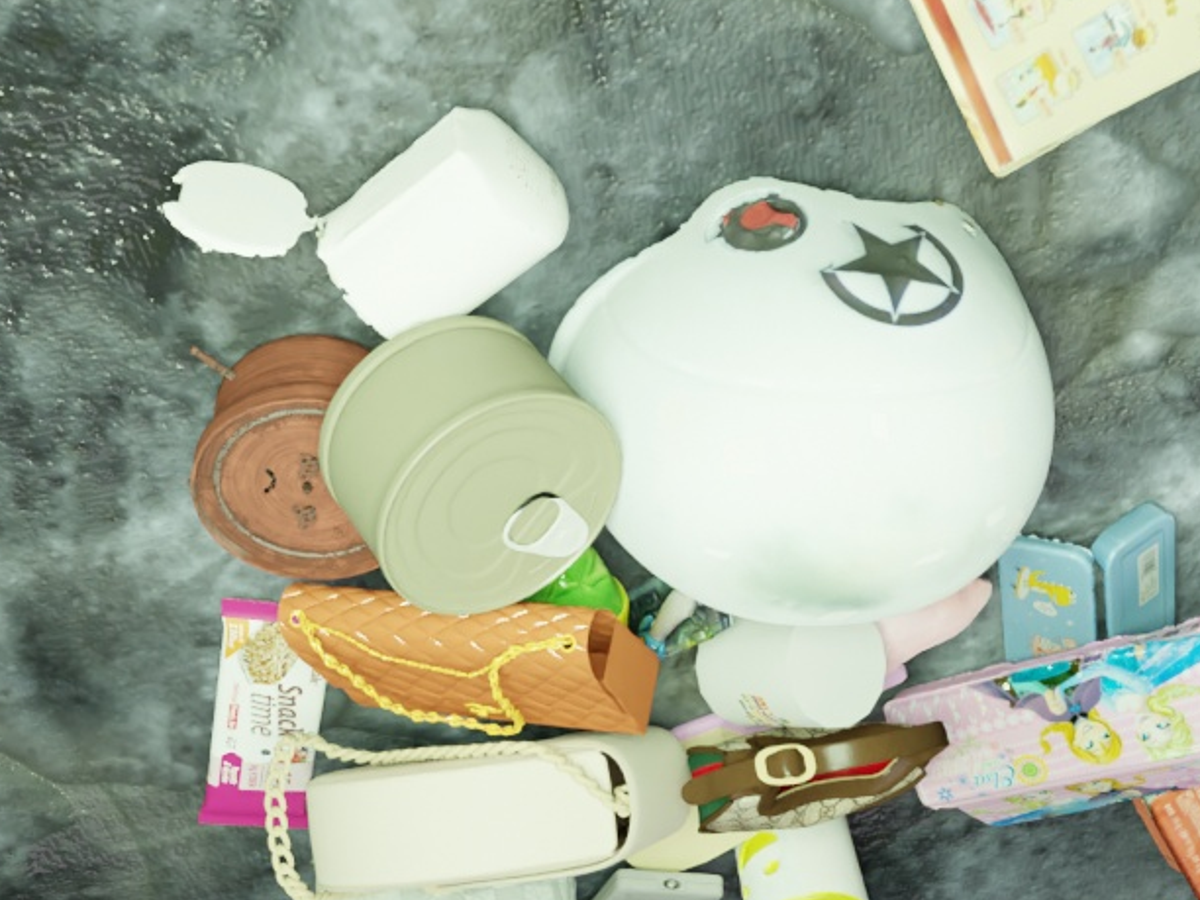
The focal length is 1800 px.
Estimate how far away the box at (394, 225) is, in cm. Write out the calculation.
Edges: (197, 246), (555, 172)
Real size ≈ 17.1 cm
Apparent size = √((555 − 197)² + (246 − 172)²) = 366 px
Depth = focal length × real size / apparent size = 1800 × 17.1 / 366 = 84.1 cm
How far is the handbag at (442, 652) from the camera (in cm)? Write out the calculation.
Edges: (288, 645), (658, 676)
Real size ≈ 19.6 cm
Apparent size = √((658 − 288)² + (676 − 645)²) = 371 px
Depth = focal length × real size / apparent size = 1800 × 19.6 / 371 = 95.1 cm
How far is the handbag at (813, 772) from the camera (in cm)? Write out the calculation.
Edges: (681, 790), (925, 767)
Real size ≈ 14.6 cm
Apparent size = √((925 − 681)² + (790 − 767)²) = 245 px
Depth = focal length × real size / apparent size = 1800 × 14.6 / 245 = 107.3 cm
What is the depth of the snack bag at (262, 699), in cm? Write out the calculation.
Edges: (276, 602), (253, 827)
Real size ≈ 13.8 cm
Apparent size = √((276 − 253)² + (827 − 602)²) = 226 px
Depth = focal length × real size / apparent size = 1800 × 13.8 / 226 = 109.9 cm
